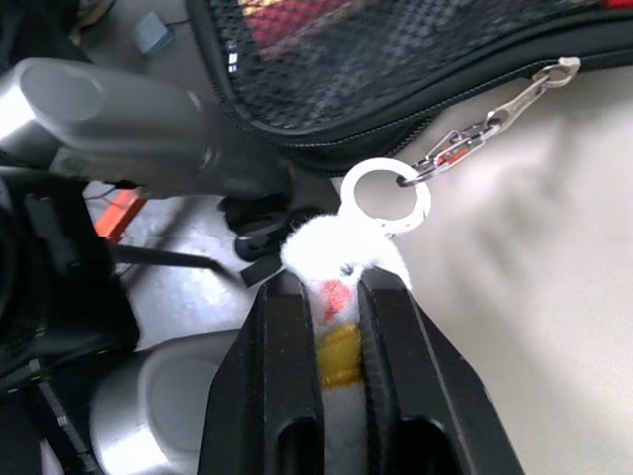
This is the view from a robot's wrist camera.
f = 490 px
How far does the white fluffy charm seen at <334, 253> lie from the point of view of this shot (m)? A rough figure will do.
Close to 0.10 m.

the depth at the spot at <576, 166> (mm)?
That's 146 mm.

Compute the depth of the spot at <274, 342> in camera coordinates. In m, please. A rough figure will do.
Its depth is about 0.07 m.

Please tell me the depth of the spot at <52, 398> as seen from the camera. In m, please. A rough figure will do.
Looks like 0.28 m.

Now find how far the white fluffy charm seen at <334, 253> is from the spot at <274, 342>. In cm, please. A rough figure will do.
Straight line: 3 cm.

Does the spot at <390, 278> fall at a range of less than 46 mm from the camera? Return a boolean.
false

